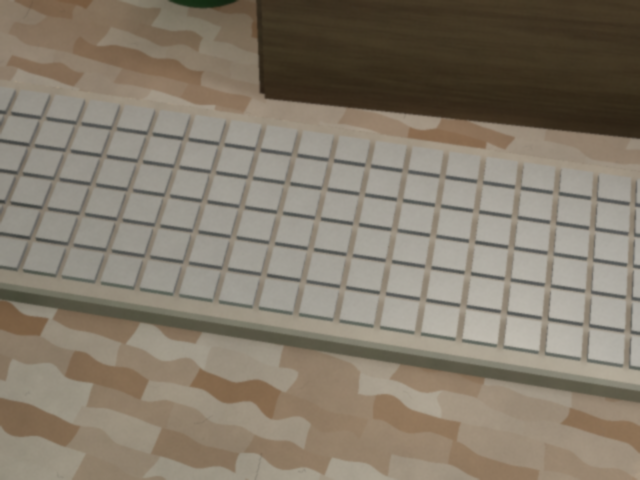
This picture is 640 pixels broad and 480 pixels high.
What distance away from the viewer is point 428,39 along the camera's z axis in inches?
24.67

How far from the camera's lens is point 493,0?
0.601 metres

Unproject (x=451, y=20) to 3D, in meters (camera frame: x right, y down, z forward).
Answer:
(0.065, -0.108, 0.614)

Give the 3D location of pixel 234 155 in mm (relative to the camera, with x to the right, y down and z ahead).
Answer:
(-43, -43, 632)

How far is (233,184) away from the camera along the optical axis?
62.0cm

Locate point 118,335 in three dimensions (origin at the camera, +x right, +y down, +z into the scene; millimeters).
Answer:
(-95, 45, 587)

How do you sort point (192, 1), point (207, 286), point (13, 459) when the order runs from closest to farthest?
point (13, 459) → point (207, 286) → point (192, 1)

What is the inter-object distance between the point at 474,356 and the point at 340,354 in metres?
0.063

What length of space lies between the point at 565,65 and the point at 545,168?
0.053m

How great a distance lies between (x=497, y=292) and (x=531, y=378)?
44 millimetres

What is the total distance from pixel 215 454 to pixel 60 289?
0.110m

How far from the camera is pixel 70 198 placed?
2.014 ft

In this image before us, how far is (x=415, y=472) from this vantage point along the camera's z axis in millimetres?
546

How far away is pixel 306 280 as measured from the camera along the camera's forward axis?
0.590 metres

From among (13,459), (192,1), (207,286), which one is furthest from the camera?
(192,1)

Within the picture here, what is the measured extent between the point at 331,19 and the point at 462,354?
7.20 inches

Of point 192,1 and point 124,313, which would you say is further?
point 192,1

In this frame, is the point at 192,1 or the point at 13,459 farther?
the point at 192,1

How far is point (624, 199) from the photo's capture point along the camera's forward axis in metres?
0.618

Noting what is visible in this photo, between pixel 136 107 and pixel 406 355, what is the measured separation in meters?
0.200

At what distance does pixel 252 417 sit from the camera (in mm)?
561

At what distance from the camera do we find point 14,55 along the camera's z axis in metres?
0.696
